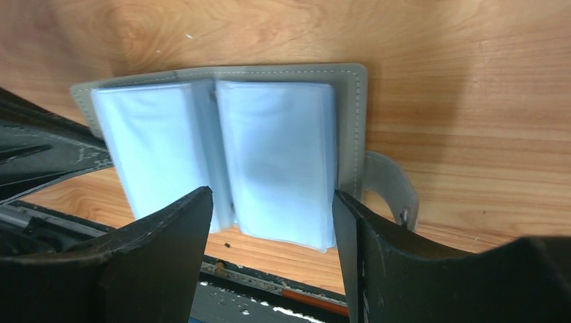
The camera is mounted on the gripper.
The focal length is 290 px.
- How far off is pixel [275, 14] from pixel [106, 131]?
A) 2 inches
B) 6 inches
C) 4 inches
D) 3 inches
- C)
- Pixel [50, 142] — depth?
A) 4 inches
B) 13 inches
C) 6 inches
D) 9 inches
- C)
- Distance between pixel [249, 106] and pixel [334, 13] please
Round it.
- 2 inches
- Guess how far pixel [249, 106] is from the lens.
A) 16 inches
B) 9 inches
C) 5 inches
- C)
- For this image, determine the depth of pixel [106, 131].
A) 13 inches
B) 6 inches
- B)
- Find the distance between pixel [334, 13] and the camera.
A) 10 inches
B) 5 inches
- B)
